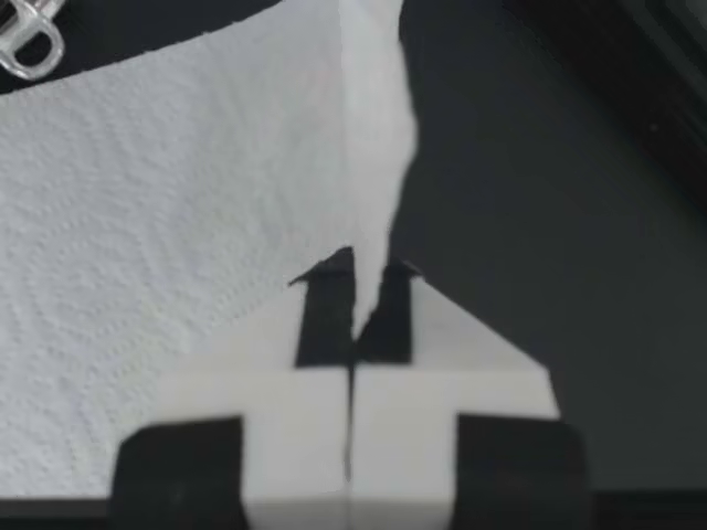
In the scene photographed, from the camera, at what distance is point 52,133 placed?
19.3cm

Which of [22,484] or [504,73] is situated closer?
[22,484]

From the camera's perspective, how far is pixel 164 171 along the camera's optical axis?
20.0 cm

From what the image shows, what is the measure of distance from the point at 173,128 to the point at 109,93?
2.0 centimetres

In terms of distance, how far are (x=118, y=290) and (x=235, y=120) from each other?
0.196ft

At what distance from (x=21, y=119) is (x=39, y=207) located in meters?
0.025

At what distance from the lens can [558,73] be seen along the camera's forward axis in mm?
252

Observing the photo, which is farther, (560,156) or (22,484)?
(560,156)

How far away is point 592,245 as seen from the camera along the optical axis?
0.806 ft

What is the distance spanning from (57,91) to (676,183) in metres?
0.212

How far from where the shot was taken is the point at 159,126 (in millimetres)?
202

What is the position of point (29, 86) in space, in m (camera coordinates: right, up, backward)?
(-0.088, 0.052, -0.193)

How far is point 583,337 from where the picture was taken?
0.786 ft

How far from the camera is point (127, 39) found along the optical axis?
0.667ft

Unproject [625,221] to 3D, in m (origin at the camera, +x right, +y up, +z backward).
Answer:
(0.099, 0.019, -0.251)

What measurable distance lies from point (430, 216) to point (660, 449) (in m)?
0.114

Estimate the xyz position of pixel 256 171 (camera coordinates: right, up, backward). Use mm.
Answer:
(-27, 30, -206)

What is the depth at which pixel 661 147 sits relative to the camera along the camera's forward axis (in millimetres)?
251

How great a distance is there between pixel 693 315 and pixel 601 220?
50 millimetres

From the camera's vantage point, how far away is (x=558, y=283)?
0.239 metres
